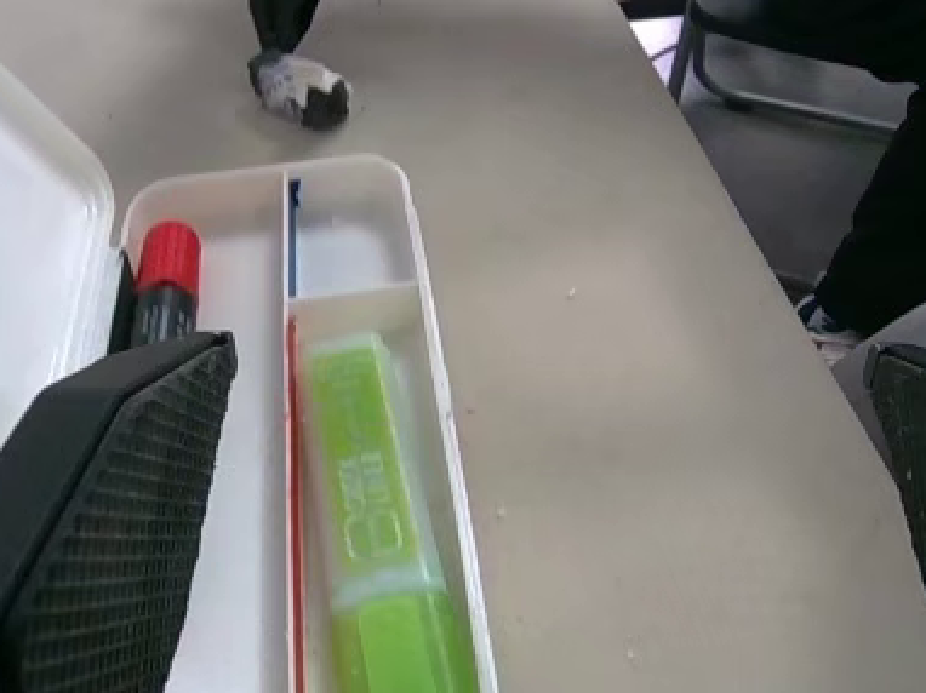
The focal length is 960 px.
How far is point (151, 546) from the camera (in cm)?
7.9
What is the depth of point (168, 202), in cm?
30.4
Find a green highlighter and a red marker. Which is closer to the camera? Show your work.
Green highlighter: pixel (398, 633), depth ≈ 19.0 cm
Red marker: pixel (173, 245), depth ≈ 28.0 cm
Depths: 19.0 < 28.0
Answer: green highlighter
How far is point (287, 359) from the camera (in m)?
0.25
